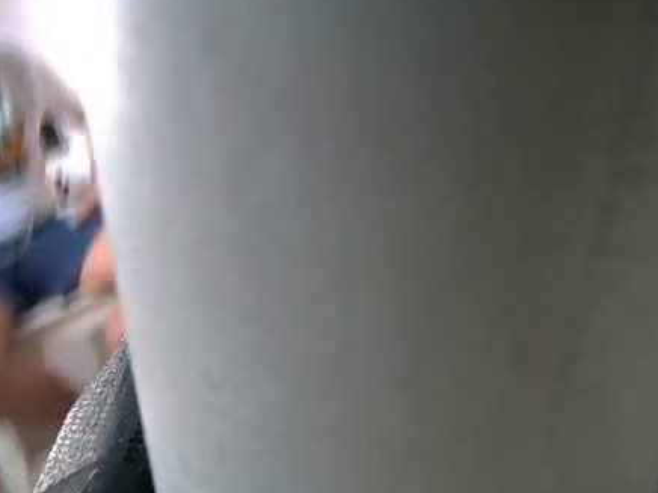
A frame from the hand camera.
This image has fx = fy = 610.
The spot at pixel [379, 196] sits 1.9 inches from the camera.
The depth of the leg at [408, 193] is 1.9 inches.
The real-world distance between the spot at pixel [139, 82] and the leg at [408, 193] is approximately 0.9 inches.
